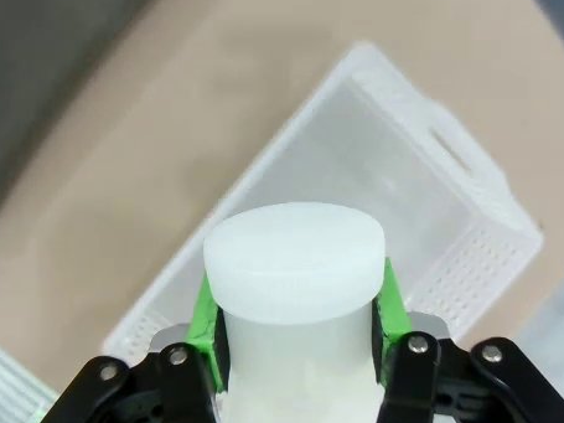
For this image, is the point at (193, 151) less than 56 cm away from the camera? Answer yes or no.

Yes.

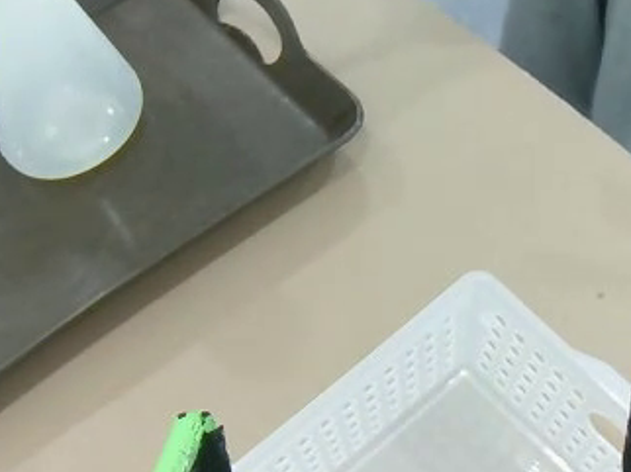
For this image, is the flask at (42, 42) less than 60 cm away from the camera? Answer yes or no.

Yes.

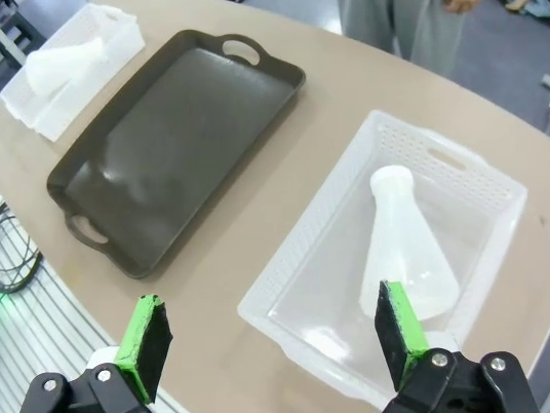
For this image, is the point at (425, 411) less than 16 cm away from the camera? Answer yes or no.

Yes.

